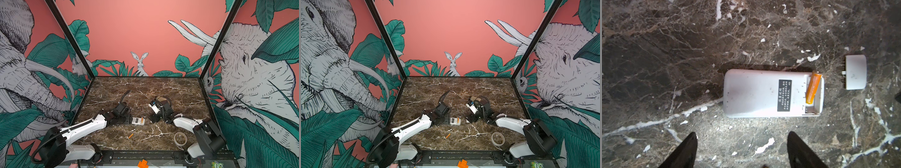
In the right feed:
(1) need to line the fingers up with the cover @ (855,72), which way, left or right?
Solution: right
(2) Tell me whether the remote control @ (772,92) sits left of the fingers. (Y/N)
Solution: N
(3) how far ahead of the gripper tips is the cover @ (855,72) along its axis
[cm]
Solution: roughly 9.9 cm
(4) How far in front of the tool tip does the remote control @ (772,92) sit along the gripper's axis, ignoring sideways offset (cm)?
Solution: roughly 6.0 cm
